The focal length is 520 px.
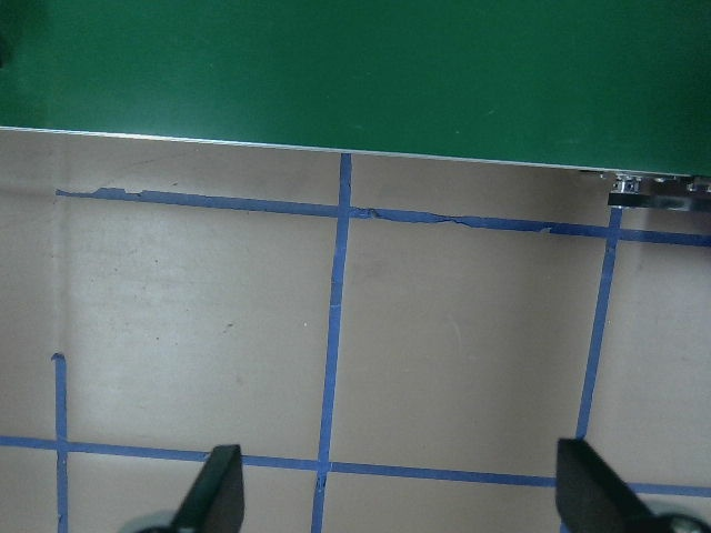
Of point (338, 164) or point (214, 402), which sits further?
point (214, 402)

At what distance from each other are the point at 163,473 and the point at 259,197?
0.277m

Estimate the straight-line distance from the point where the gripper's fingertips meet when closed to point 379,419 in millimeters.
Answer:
331

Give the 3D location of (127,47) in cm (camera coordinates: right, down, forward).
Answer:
(-16.3, -15.5, 36.5)

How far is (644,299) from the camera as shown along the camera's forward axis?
0.464 m

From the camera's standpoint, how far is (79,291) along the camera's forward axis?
18.18 inches

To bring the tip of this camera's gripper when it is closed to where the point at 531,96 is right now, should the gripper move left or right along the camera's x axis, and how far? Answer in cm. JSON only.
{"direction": "right", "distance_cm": 11.2}

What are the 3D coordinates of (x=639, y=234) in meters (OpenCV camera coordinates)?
(0.248, -0.028, 0.455)

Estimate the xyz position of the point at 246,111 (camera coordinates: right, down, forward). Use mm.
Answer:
(-80, -111, 370)

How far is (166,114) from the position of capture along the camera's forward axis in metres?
0.370

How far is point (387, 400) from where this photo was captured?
47.8cm

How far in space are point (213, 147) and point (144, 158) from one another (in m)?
0.060

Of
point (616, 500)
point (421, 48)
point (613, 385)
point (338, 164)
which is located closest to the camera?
point (616, 500)

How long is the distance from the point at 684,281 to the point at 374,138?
313 mm

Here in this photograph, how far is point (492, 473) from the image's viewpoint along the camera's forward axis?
1.604 feet

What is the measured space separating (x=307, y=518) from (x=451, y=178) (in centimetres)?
34.7

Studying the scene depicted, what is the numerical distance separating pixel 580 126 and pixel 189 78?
0.924 feet

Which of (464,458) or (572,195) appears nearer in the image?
(572,195)

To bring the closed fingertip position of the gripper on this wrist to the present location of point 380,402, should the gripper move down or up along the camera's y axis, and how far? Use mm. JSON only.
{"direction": "down", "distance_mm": 68}

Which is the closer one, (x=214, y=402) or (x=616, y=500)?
(x=616, y=500)

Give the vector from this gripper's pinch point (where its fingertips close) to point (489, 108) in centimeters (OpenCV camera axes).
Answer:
(8.2, -17.1, 20.9)

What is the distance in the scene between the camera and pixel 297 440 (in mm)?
483

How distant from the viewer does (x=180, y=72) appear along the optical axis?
1.203 ft

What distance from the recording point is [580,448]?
13.6cm

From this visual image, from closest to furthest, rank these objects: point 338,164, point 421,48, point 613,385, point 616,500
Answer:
point 616,500
point 421,48
point 338,164
point 613,385

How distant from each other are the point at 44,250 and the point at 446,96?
367mm

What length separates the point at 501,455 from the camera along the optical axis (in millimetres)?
486
